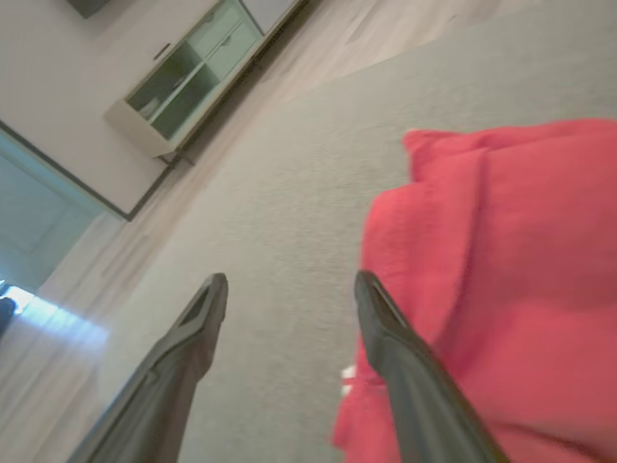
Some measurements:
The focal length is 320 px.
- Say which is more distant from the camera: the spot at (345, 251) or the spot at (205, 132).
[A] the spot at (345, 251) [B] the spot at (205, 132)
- B
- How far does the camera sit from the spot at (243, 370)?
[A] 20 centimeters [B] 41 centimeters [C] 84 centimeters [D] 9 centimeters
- A
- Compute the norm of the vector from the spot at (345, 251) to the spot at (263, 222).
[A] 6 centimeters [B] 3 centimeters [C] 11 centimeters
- C
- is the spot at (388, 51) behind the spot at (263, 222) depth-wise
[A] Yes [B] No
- A
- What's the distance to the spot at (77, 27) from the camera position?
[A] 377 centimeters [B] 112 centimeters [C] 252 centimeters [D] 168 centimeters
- D
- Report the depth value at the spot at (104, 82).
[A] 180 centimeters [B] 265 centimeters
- A
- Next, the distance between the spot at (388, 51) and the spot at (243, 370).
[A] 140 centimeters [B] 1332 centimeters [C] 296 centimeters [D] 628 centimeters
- A
